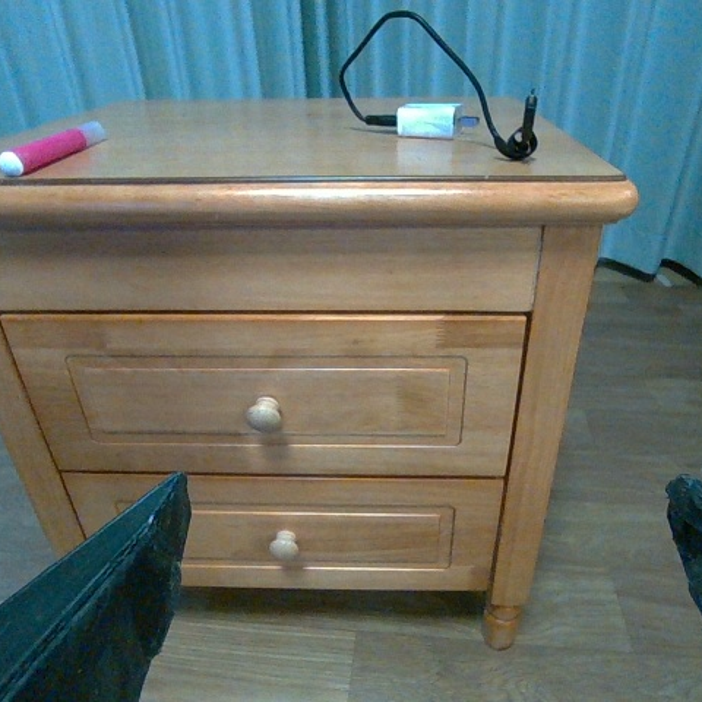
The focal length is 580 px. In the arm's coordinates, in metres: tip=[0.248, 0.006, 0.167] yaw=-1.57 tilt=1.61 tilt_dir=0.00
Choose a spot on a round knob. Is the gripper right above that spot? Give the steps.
Round knob: at (263, 414)
Where the gripper would land: below the picture
Gap right in the picture ≈ -0.090 m
Gap up in the picture ≈ 0.273 m
Picture right, in the arm's axes = (cos(yaw), sin(yaw)) = (cos(-1.57), sin(-1.57)) = (0.001, -1.000)
Picture up, in the arm's axes = (-sin(yaw), cos(yaw)) = (1.000, 0.001)
Move = gap right × picture right + gap up × picture up = -0.090 × (0.001, -1.000) + 0.273 × (1.000, 0.001) = (0.273, 0.090) m
Goal = tip + move = (0.248, 0.006) + (0.273, 0.090) = (0.521, 0.096) m
Distance to move = √(0.273² + 0.090²) = 0.287 m
Lined up (within 0.02 m)? 0.287 ≥ 0.02, so no
